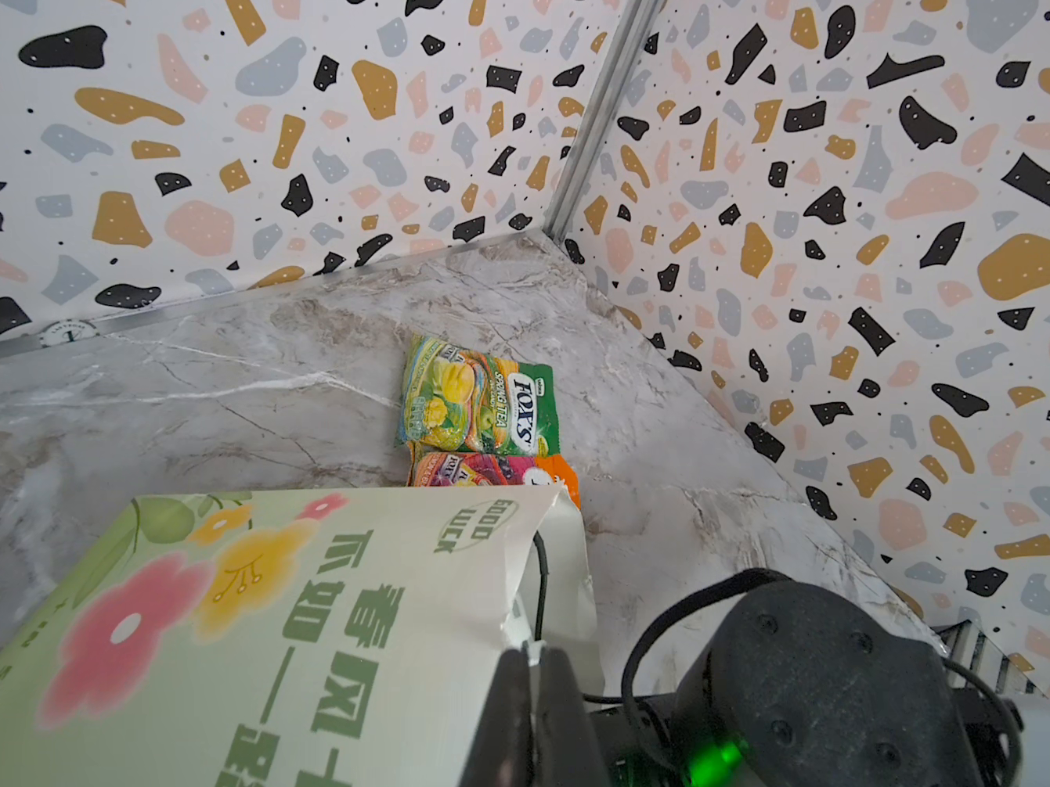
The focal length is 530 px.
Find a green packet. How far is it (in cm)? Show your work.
Position in the image: (481, 404)
Edges: (402, 387), (556, 415)
Apparent size = sqrt((556 - 402)^2 + (415 - 387)^2) = 157 px
Physical size: about 16.1 cm
Distance = focal length * physical size / apparent size = 530 * 16.1 / 157 = 54.4 cm
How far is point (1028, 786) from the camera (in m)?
0.173
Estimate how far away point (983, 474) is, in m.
0.567
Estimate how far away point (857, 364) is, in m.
0.615
